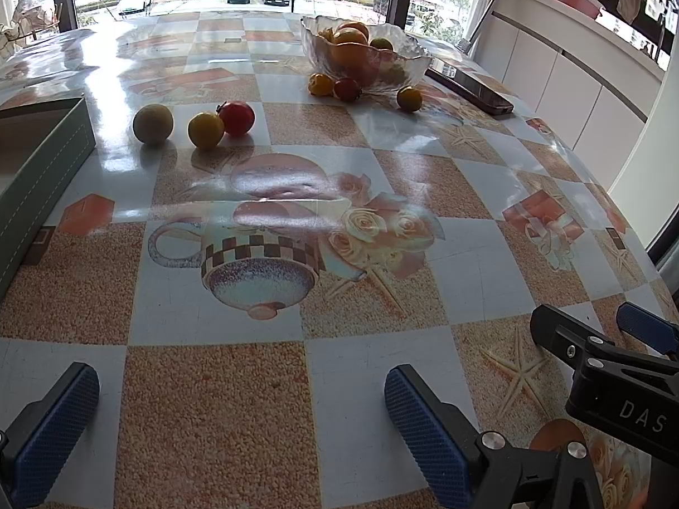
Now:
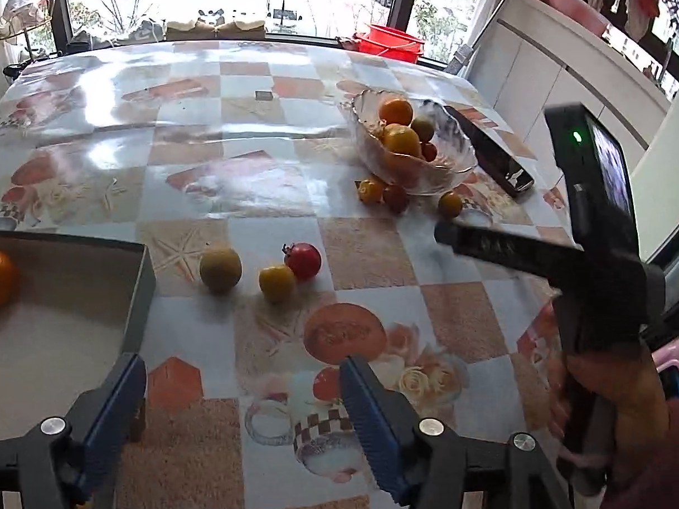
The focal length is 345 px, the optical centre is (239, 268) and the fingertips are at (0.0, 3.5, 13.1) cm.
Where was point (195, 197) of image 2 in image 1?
[150, 95]
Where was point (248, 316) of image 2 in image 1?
[176, 162]
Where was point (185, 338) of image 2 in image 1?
[109, 181]
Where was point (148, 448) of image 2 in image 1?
[43, 271]
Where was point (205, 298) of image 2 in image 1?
[138, 152]
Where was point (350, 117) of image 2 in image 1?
[304, 35]
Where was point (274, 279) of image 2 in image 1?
[202, 126]
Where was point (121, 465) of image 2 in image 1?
[12, 287]
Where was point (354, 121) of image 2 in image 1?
[306, 36]
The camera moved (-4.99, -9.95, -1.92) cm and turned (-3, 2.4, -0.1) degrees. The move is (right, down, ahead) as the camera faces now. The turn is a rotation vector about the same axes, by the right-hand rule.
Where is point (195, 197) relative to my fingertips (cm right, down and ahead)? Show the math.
Match in image 1: (150, 95)
Lens distortion: too large to triangulate
Estimated depth ≈ 25.7 cm
Right of the camera = (x - centre x) × depth / focal length = (195 - 239) × 25.7 / 345 = -3.3 cm
Down from the camera = (y - centre y) × depth / focal length = (197 - 268) × 25.7 / 345 = -5.3 cm
Offset = (right, down, depth) - fingertips = (-3.3, -5.3, 25.7) - (0.0, 3.5, 13.1) = (-3.3, -8.8, 12.6) cm
Between the fingers? no
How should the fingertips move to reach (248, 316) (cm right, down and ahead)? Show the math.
Match in image 1: (176, 162)
Lens distortion: small
Corrected for the turn = (176, 162) rotated by (3, -2.4, 0.1) degrees = (160, 141)
Parallax in y = 141 - 316 = -175 px
Pixels from centre = 141 - 268 = -127 px
Depth = (focal length × move down - pixels from centre × move ahead) / parallax = (345 × (-9.95) - (-127) × (-1.92)) / (-175) = (-3432.75 - 243.84) / (-175) = -3676.59 / (-175) = 21.0 cm
Right of the camera = (x - centre x) × depth / focal length = (248 - 239) × 21.0 / 345 = 0.5 cm
Down from the camera = (y - centre y) × depth / focal length = (316 - 268) × 21.0 / 345 = 2.9 cm
Offset = (right, down, depth) - fingertips = (0.5, 2.9, 21.0) - (0.0, 3.5, 13.1) = (0.5, -0.6, 7.9) cm
Between the fingers? no
